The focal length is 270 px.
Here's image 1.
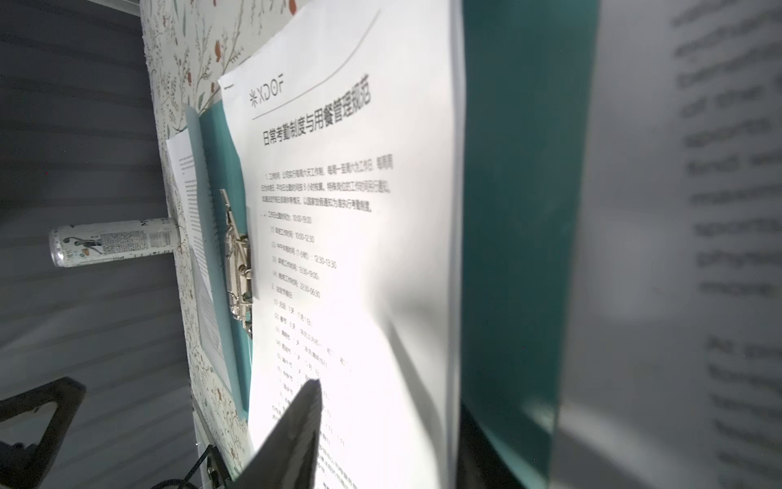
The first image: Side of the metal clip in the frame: left.
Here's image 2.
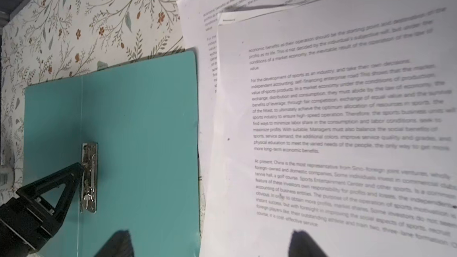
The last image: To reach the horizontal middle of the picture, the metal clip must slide right.
